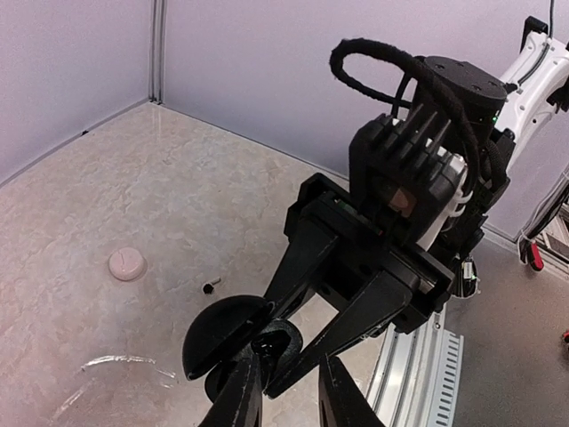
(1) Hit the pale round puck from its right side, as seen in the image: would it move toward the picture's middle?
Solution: no
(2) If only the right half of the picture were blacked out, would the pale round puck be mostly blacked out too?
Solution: no
